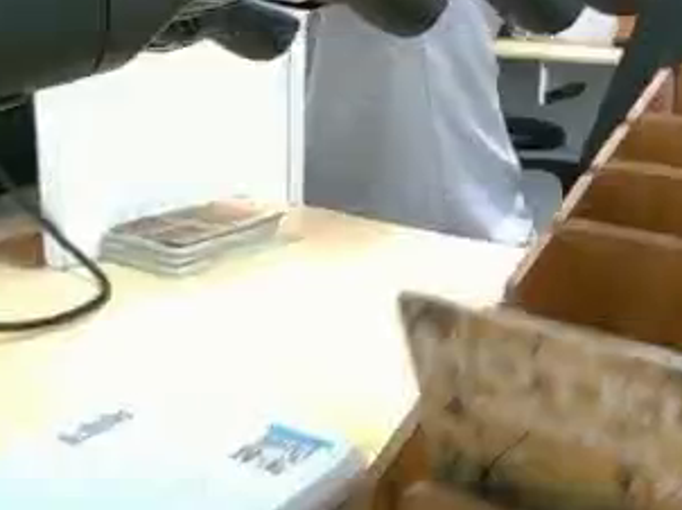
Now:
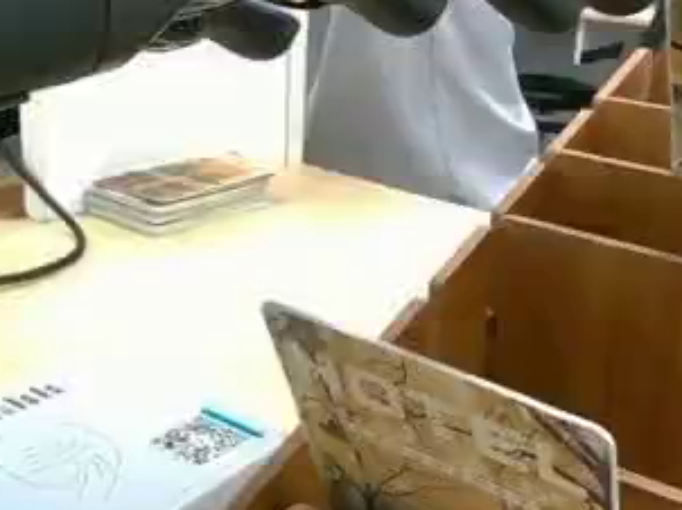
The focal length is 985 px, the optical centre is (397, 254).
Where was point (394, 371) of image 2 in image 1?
[526, 344]
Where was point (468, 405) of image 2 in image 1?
[597, 368]
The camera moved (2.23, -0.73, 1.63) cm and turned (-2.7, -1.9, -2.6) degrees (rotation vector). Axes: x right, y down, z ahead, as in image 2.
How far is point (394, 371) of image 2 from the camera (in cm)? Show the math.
Match in image 1: (526, 344)
Lens distortion: small
Corrected for the turn = (526, 344) rotated by (2.7, 1.9, 2.6) degrees = (556, 304)
Disparity in x = 556 − 394 = 162 px
Pixels from centre = 556 − 397 = 159 px
Depth = (focal length × move right − pixels from centre × move ahead) / disparity = (985 × 2.23 − 159 × 1.63) / 162 = (2196.55 − 259.17) / 162 = 1937.38 / 162 = 12.0 cm
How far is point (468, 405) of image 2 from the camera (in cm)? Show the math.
Match in image 1: (597, 368)
Lens distortion: small
Corrected for the turn = (597, 368) rotated by (2.7, 1.9, 2.6) degrees = (626, 332)
Disparity in x = 626 − 468 = 158 px
Pixels from centre = 626 − 397 = 229 px
Depth = (focal length × move right − pixels from centre × move ahead) / disparity = (985 × 2.23 − 229 × 1.63) / 158 = (2196.55 − 373.27) / 158 = 1823.28 / 158 = 11.5 cm
